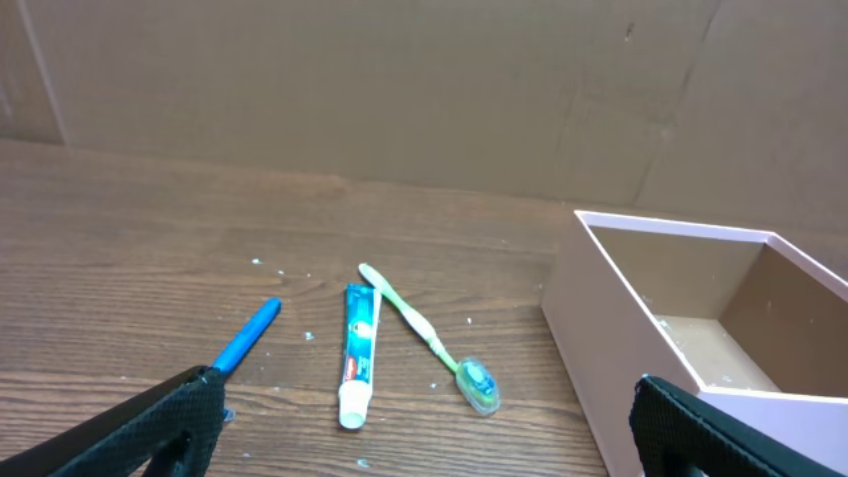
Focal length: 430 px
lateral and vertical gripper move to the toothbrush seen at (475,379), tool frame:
3 centimetres to the right; 15 centimetres down
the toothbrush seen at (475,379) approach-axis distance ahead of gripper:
15 centimetres
